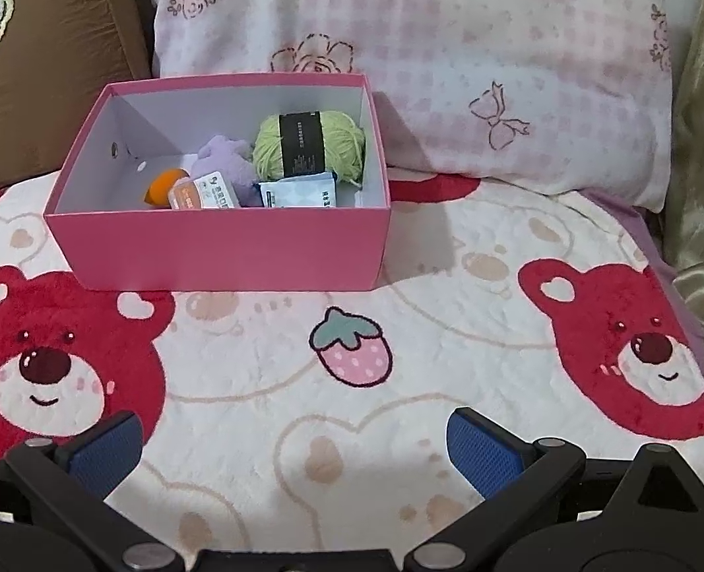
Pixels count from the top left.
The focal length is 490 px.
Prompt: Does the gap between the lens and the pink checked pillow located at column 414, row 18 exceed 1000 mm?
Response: no

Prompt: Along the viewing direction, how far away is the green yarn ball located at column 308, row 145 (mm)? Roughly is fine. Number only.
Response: 468

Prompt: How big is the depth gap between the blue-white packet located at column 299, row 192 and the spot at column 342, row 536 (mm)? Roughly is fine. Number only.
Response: 162

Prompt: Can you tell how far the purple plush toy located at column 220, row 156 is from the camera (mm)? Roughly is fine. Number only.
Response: 480

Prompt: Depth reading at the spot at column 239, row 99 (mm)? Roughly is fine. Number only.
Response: 482

